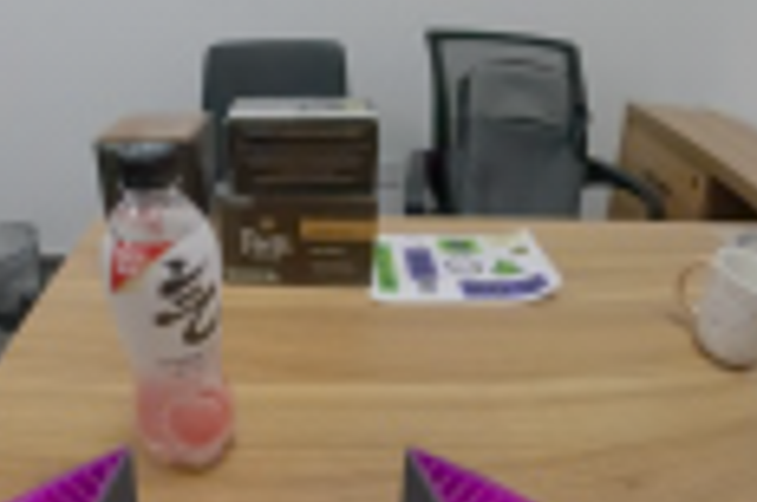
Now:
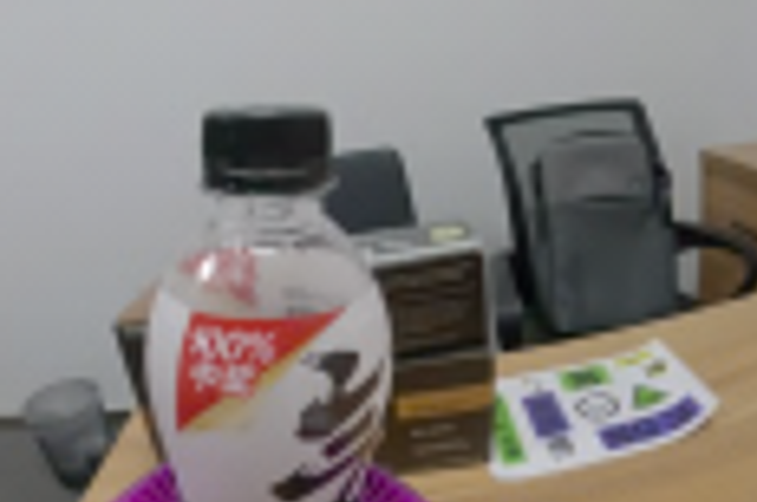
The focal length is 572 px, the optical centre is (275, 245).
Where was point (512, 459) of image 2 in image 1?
[387, 288]
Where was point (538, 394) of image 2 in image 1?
[417, 248]
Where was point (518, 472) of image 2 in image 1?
[390, 298]
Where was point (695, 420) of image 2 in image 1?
[540, 291]
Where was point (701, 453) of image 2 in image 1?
[542, 316]
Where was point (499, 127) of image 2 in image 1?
[438, 40]
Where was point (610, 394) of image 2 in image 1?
[476, 260]
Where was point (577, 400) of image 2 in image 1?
[448, 259]
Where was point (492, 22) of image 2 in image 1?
out of view
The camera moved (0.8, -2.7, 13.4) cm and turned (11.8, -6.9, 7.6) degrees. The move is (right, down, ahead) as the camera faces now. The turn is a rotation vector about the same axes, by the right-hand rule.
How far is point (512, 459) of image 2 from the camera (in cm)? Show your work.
In image 1: (387, 288)
Lens distortion: too large to triangulate
Depth by eye ≈ 37.8 cm
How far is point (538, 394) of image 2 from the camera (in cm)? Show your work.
In image 1: (417, 248)
Lens distortion: too large to triangulate
Depth by eye ≈ 44.6 cm
